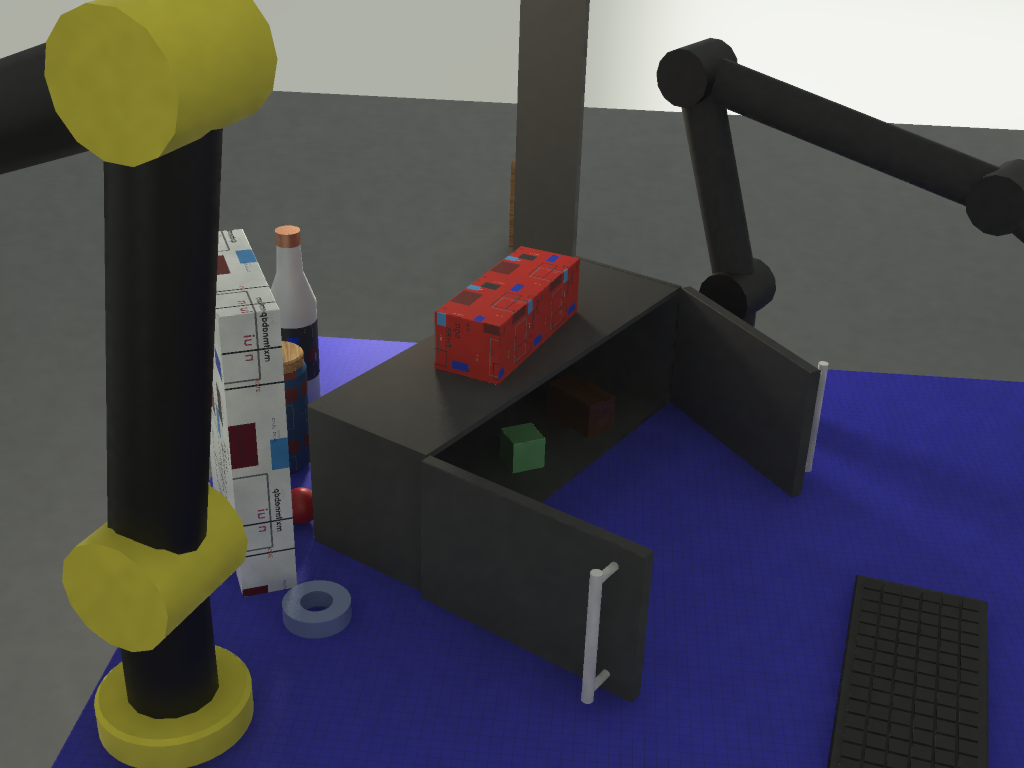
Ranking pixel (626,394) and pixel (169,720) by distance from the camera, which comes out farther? pixel (626,394)
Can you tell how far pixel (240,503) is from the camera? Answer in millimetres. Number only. 1231
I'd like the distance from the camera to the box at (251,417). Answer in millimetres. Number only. 1193
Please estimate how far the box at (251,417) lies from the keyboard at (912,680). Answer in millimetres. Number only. 654
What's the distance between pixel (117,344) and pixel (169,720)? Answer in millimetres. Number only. 354
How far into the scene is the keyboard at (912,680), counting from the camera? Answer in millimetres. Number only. 1176
